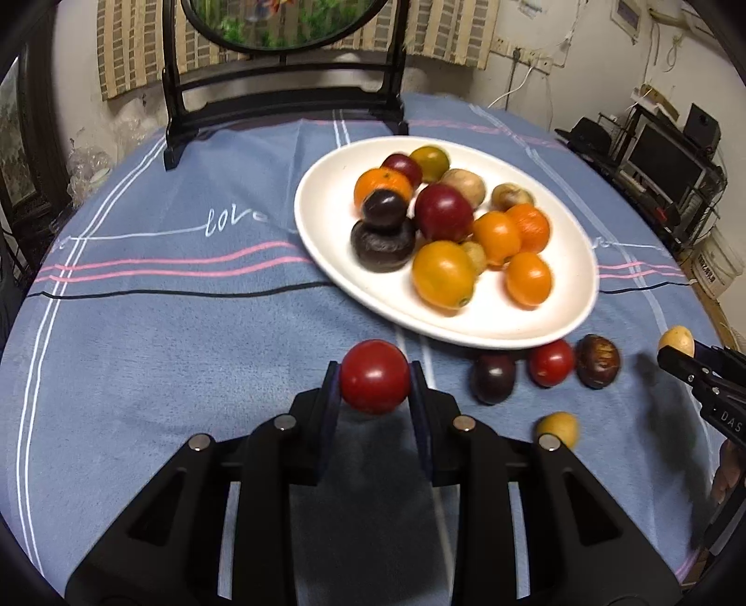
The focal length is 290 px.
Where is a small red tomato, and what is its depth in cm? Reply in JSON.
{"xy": [374, 373], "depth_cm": 10.6}
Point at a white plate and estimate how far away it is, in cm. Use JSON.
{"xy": [490, 322], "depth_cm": 17.5}
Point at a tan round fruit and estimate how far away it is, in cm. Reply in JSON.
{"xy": [470, 183], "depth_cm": 23.4}
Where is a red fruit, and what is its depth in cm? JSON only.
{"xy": [444, 215], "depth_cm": 16.7}
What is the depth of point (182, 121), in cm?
30.2
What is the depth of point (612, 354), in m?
0.149
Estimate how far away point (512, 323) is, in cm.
17.6
